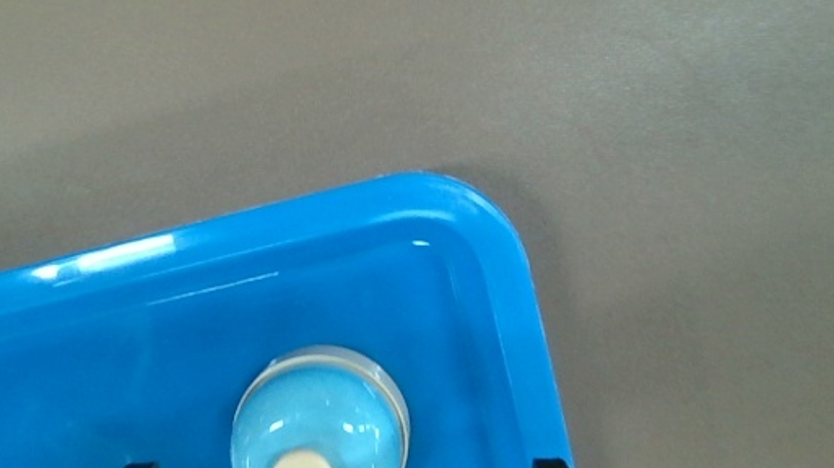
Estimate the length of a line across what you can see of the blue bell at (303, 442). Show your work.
Real size ≈ 6.0 cm
Opposite edges: (231, 442), (408, 442)
Apparent size = 408 - 231 = 177 px
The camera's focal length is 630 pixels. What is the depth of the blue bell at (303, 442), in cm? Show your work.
Distance from the camera = focal length · real size / apparent size = 630 · 6.0 / 177 = 21.4 cm
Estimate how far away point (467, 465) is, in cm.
23.5
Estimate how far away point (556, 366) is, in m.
0.231
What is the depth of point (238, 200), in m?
0.234
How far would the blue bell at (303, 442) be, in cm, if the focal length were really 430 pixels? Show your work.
Distance from the camera = focal length · real size / apparent size = 430 · 6.0 / 177 = 14.6 cm
